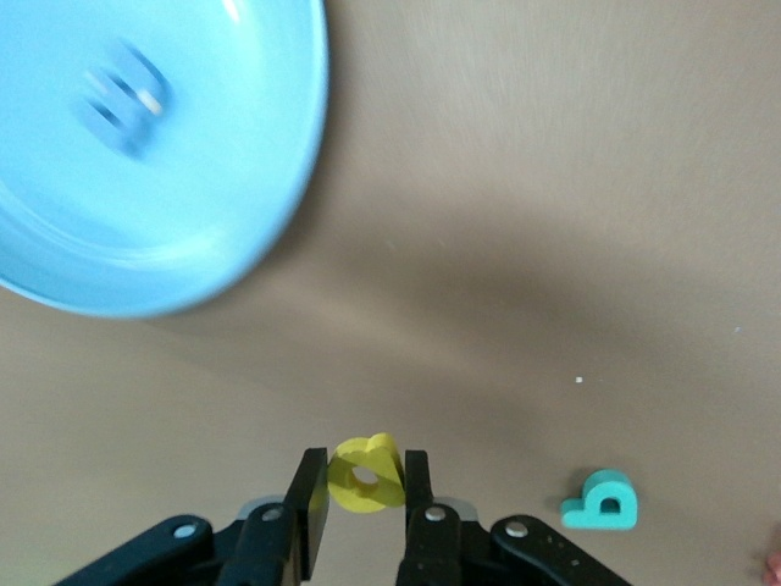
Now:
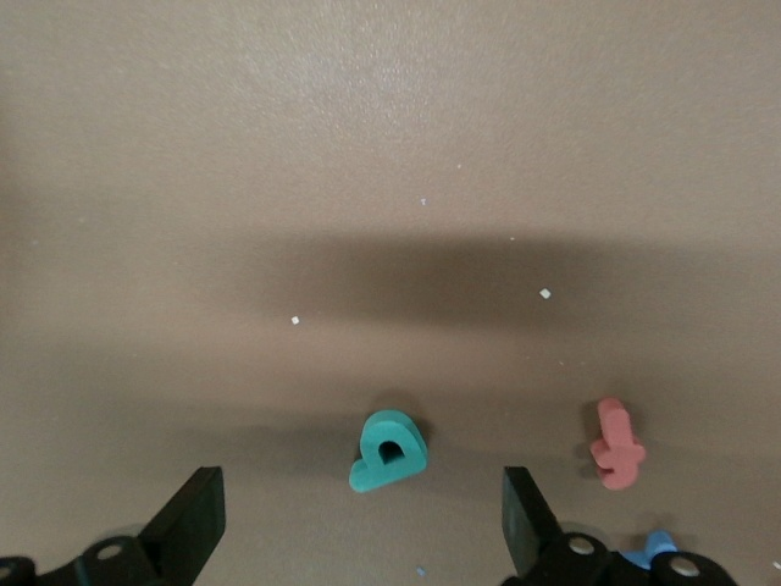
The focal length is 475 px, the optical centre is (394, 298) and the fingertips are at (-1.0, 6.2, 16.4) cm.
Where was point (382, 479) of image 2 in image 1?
[591, 522]
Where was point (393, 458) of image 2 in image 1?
[609, 512]
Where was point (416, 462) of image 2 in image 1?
[627, 521]
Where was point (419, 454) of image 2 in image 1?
[632, 516]
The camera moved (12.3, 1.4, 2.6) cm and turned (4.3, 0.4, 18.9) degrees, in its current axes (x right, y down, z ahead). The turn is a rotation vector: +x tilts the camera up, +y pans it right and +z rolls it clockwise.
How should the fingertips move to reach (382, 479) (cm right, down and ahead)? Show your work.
Same point in image 1: (591, 522)
Lens distortion: small
Corrected for the turn = (591, 522) rotated by (-4.3, -0.4, -18.9) degrees = (663, 487)
Disparity in x = 663 - 382 = 281 px
Pixels from centre = 663 - 394 = 269 px
Depth = (focal length * move right - pixels from centre * move ahead) / disparity = (475 * 12.3 - 269 * 2.6) / 281 = (5842.5 - 699.4) / 281 = 5143.1 / 281 = 18.3 cm
Right of the camera = (x - centre x) * depth / focal length = (382 - 394) * 18.3 / 475 = -0.5 cm
Down from the camera = (y - centre y) * depth / focal length = (479 - 298) * 18.3 / 475 = 7.0 cm
Offset = (right, down, depth) - fingertips = (-0.5, 7.0, 18.3) - (-1.0, 6.2, 16.4) = (0.5, 0.8, 1.9) cm
Would closing now pinch that exact spot? no
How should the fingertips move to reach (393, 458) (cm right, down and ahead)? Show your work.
Same point in image 1: (609, 512)
Lens distortion: small
Corrected for the turn = (609, 512) rotated by (-4.3, -0.4, -18.9) degrees = (677, 470)
Disparity in x = 677 - 393 = 284 px
Pixels from centre = 677 - 394 = 283 px
Depth = (focal length * move right - pixels from centre * move ahead) / disparity = (475 * 12.3 - 283 * 2.6) / 284 = (5842.5 - 735.8) / 284 = 5106.7 / 284 = 18.0 cm
Right of the camera = (x - centre x) * depth / focal length = (393 - 394) * 18.0 / 475 = 0.0 cm
Down from the camera = (y - centre y) * depth / focal length = (458 - 298) * 18.0 / 475 = 6.1 cm
Offset = (right, down, depth) - fingertips = (0.0, 6.1, 18.0) - (-1.0, 6.2, 16.4) = (1.0, -0.1, 1.6) cm
Would closing now pinch that exact spot? no
